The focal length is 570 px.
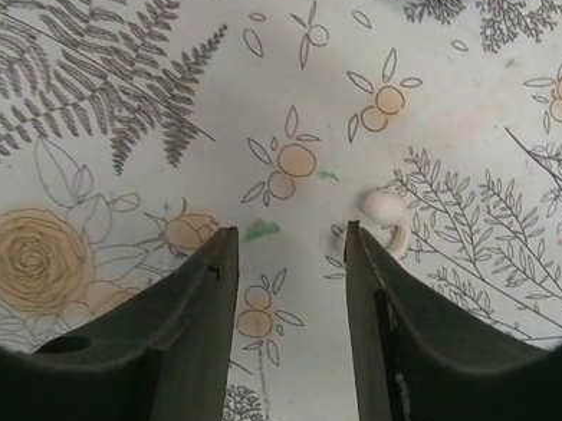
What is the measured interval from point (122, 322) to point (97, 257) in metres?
0.120

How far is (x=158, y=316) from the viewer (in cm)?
8.9

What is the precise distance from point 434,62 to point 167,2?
88mm

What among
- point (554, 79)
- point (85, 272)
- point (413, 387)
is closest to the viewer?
point (413, 387)

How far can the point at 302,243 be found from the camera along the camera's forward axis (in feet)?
0.646

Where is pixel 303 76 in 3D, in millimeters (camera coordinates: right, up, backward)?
(8, 44, -182)

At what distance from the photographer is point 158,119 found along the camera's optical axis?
186 mm

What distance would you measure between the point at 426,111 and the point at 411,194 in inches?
1.13

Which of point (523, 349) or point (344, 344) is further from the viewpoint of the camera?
point (344, 344)

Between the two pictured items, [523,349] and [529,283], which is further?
[529,283]

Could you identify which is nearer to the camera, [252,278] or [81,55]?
[81,55]

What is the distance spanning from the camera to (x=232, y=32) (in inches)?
7.01

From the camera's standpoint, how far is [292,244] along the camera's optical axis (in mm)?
197

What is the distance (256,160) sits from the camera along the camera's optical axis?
0.189 metres

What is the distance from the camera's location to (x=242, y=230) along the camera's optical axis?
19.6 cm

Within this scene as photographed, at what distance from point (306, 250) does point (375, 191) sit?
3.1 centimetres

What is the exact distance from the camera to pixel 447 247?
197 millimetres

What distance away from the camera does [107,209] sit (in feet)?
0.639

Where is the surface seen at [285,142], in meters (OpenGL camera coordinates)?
(0.002, 0.023, -0.188)

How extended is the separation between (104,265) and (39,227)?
0.025 meters

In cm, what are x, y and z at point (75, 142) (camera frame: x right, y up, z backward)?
(-6.8, 2.3, -18.9)

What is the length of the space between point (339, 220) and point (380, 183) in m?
0.019

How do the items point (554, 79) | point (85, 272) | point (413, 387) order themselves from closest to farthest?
1. point (413, 387)
2. point (554, 79)
3. point (85, 272)
